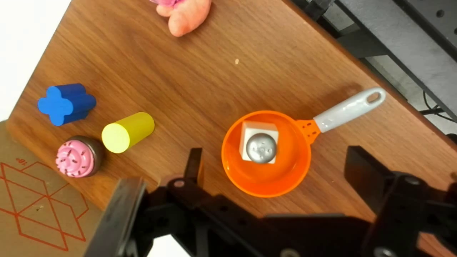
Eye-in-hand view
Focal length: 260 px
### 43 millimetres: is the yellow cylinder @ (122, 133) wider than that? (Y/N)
N

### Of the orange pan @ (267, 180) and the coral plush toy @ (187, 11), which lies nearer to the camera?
the coral plush toy

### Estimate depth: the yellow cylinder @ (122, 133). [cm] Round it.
roughly 26 centimetres

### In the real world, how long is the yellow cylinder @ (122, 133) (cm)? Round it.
roughly 6 centimetres

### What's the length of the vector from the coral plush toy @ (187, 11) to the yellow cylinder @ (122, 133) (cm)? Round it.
roughly 13 centimetres

